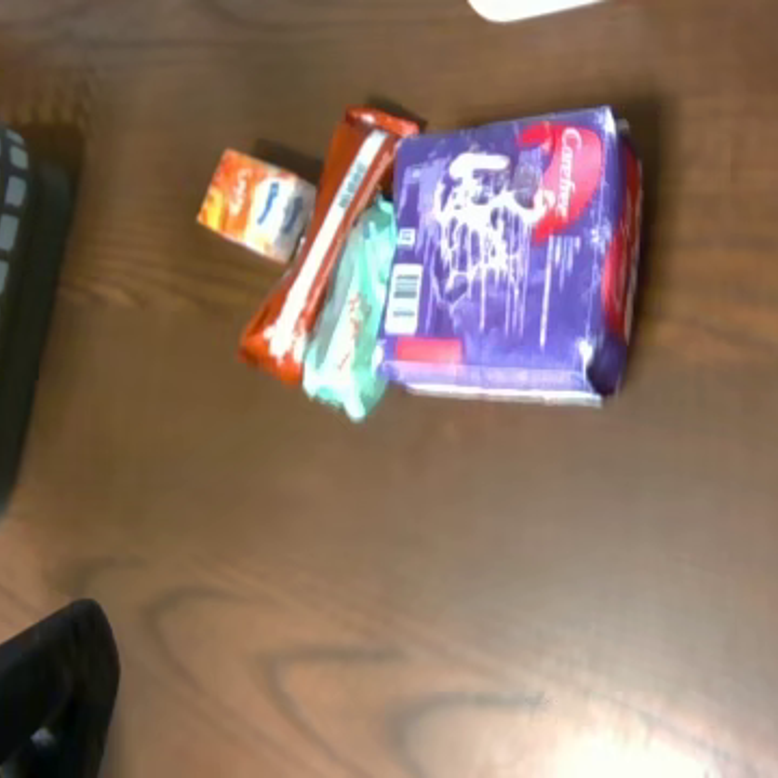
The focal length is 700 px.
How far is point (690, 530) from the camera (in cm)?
32.4
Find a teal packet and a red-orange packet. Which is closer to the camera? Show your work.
Teal packet: pixel (346, 385), depth ≈ 38.1 cm
Red-orange packet: pixel (370, 132), depth ≈ 42.4 cm
Depths: 38.1 < 42.4
Closer: teal packet
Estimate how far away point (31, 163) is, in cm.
55.9
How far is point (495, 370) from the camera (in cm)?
32.4
